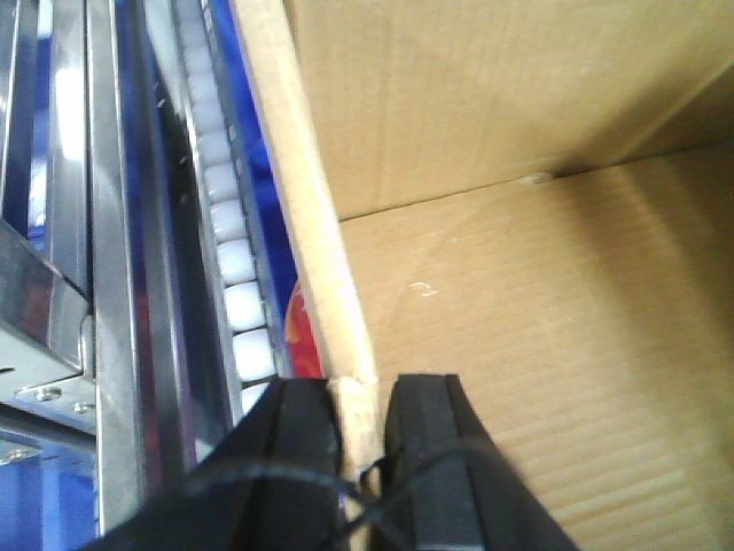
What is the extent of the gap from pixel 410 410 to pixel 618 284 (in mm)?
275

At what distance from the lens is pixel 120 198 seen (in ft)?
1.348

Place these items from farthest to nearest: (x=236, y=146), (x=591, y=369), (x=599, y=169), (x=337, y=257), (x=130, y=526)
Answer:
1. (x=236, y=146)
2. (x=599, y=169)
3. (x=591, y=369)
4. (x=337, y=257)
5. (x=130, y=526)

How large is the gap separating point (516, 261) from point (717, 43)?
14.4cm

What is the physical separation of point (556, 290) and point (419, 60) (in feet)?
0.526

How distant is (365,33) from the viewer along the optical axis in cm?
21.4

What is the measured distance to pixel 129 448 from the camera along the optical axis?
0.324 m

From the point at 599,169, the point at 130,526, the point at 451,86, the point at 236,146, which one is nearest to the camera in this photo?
the point at 130,526

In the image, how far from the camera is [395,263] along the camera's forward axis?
33.1cm

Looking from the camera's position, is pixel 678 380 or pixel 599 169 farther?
pixel 599 169

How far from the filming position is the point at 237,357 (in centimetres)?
36.3

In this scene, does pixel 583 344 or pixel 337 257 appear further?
pixel 583 344

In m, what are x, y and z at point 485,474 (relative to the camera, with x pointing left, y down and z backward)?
(-0.018, 0.031, -0.078)

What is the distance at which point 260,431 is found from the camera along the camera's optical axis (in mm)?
88

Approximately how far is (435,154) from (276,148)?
0.200m

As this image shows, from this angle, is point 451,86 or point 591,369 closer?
point 451,86

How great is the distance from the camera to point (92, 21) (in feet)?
1.660

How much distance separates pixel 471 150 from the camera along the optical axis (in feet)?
1.004

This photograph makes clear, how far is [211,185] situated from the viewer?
43.4 cm

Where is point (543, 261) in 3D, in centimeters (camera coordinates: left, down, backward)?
(-11.1, 0.5, -33.2)

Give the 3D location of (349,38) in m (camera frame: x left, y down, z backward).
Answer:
(0.002, -0.081, -0.214)

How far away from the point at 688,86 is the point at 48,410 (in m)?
0.415
